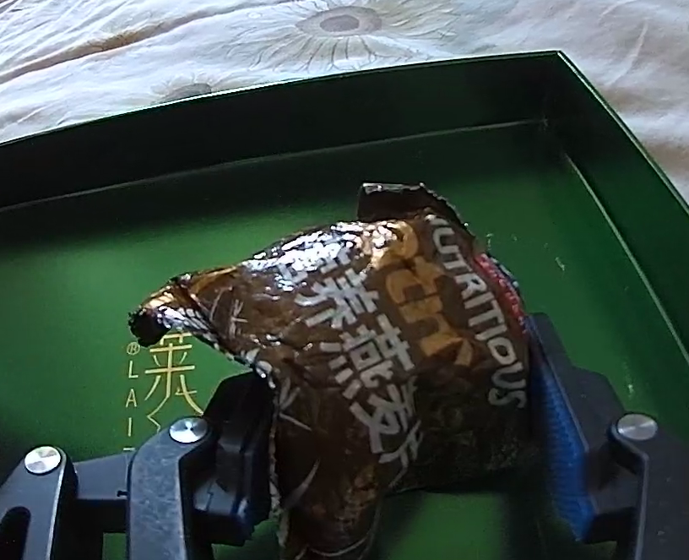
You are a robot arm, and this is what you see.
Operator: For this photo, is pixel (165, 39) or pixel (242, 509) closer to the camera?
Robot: pixel (242, 509)
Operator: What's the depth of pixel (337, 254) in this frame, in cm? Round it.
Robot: 9 cm
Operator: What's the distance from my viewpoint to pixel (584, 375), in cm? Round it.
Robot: 9 cm
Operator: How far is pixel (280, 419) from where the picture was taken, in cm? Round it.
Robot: 9 cm
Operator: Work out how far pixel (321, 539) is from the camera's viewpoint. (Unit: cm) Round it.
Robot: 9 cm
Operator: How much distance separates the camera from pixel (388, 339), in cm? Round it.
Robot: 9 cm
